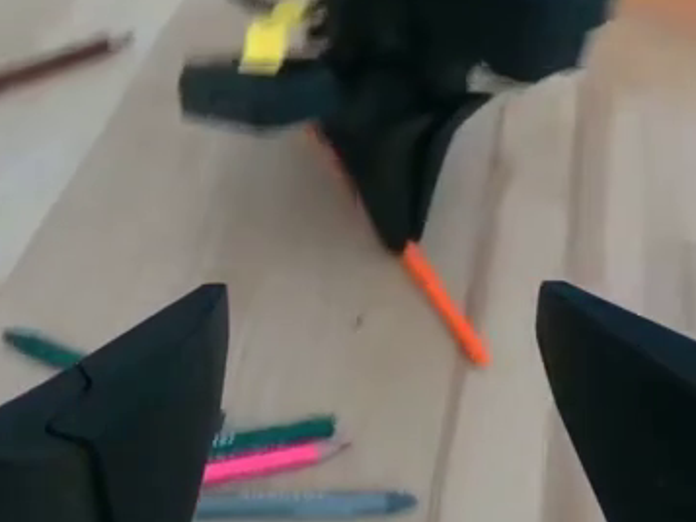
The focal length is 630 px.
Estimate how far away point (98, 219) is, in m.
0.269
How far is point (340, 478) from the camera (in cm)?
24.2
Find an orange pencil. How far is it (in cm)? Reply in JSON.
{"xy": [427, 279], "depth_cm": 29.2}
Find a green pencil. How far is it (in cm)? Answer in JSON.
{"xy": [314, 429], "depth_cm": 24.5}
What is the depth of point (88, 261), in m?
0.259
